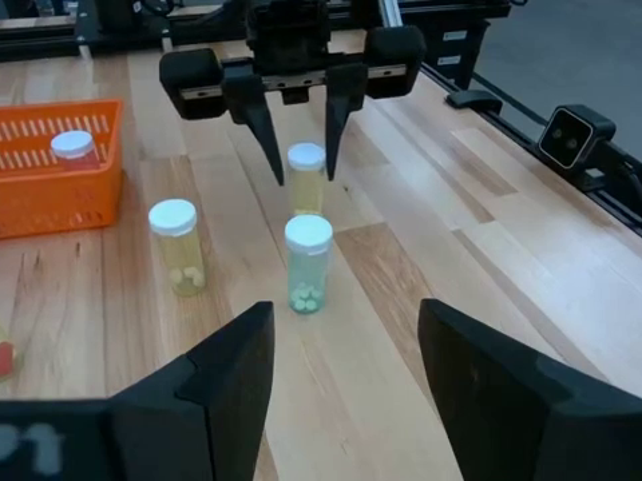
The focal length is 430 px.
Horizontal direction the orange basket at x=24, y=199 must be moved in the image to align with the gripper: right.
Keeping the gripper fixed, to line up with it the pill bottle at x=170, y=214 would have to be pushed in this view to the right.
